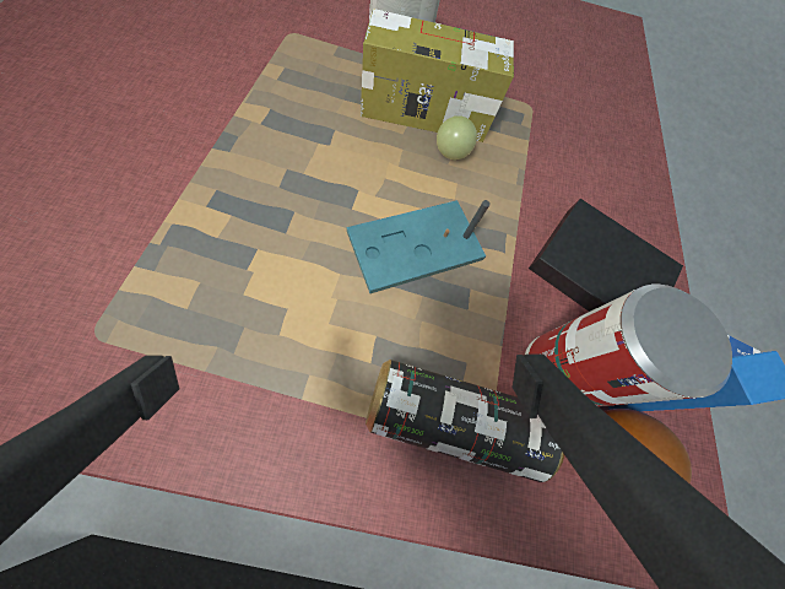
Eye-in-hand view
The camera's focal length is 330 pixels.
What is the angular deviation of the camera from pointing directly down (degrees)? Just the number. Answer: 23
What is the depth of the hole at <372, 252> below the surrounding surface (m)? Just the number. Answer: 0.004
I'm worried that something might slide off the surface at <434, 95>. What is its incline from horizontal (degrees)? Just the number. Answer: 90
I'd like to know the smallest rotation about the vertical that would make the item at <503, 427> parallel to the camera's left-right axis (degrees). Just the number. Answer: 15
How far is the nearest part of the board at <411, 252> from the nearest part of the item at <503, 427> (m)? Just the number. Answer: 0.068
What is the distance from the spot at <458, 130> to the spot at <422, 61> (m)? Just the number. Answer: 0.071
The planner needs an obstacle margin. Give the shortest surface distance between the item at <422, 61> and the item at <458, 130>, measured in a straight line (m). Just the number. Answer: 0.006
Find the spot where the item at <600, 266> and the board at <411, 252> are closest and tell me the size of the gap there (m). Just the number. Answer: 0.047
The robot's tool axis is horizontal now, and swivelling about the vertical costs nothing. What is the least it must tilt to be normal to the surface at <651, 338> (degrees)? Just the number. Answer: 90
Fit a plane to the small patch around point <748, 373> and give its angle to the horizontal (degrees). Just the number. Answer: 0
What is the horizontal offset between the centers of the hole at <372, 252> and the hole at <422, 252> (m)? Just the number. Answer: 0.048
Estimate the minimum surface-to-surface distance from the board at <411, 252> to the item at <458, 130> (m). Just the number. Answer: 0.051
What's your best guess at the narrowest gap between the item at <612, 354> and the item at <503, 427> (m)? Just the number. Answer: 0.013
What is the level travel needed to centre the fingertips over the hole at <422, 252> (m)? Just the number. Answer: 0.154
